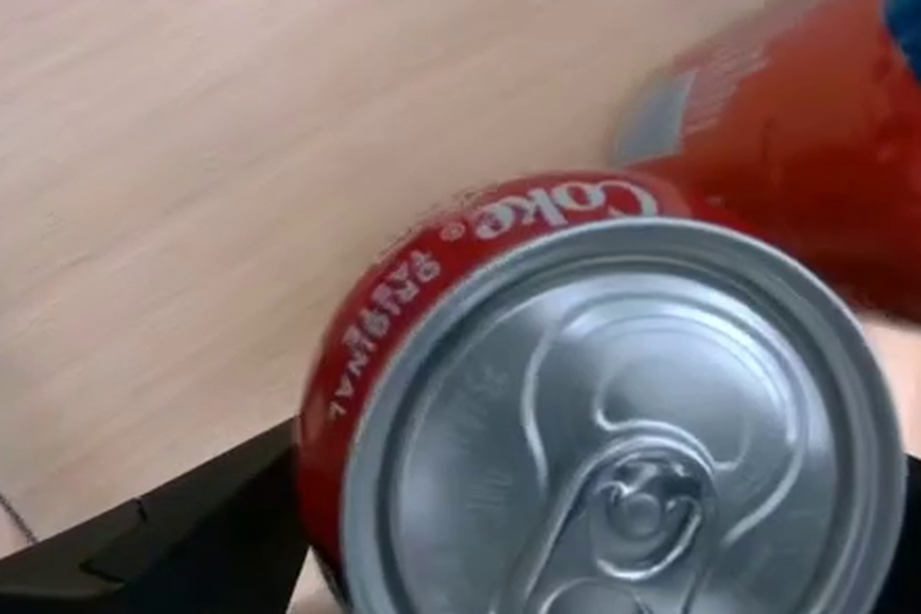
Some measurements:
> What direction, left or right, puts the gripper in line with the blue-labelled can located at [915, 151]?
right
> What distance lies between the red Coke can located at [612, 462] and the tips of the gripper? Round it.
4 centimeters
